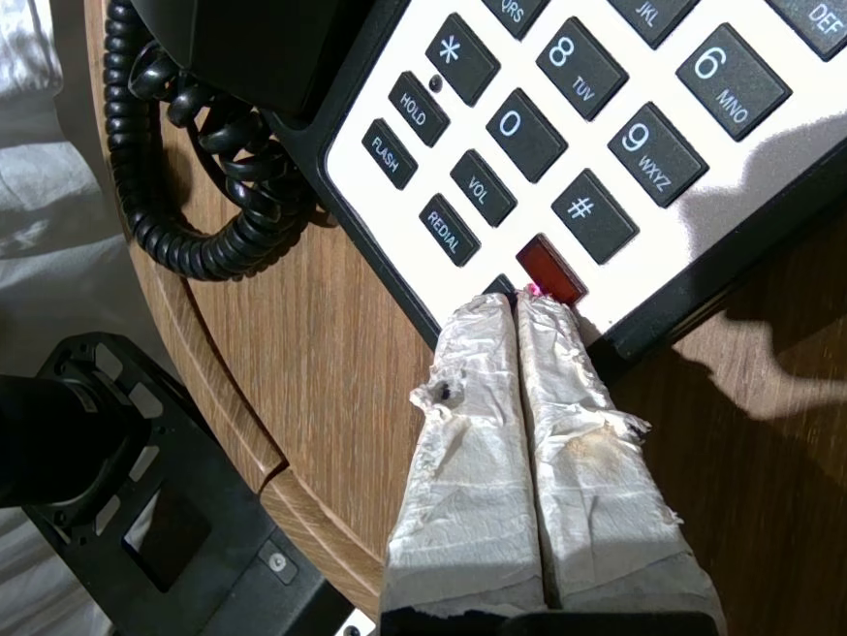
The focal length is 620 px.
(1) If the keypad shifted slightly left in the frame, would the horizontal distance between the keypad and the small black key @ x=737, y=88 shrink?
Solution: No.
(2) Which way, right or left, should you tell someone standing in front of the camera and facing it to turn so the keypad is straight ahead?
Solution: Left.
